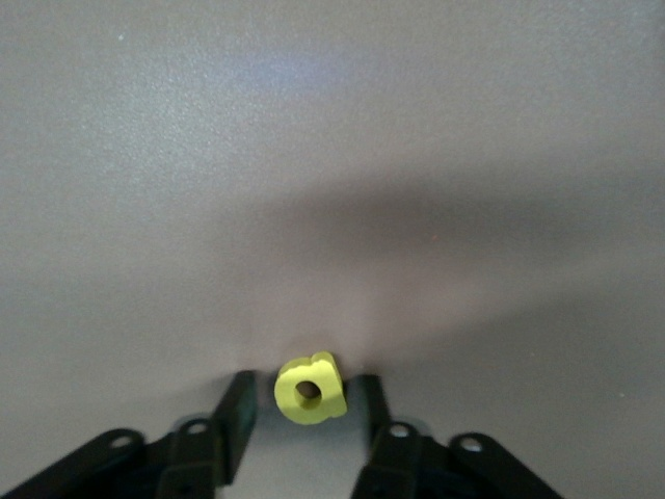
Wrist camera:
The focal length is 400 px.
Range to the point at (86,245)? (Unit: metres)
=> 0.147 m
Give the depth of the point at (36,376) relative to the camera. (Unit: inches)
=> 6.2 in
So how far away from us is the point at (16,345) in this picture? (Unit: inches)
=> 6.1 in
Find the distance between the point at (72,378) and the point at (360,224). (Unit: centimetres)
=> 12.9 cm
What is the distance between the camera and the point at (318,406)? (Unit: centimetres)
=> 14.9 cm
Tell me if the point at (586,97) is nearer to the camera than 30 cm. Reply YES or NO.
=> YES
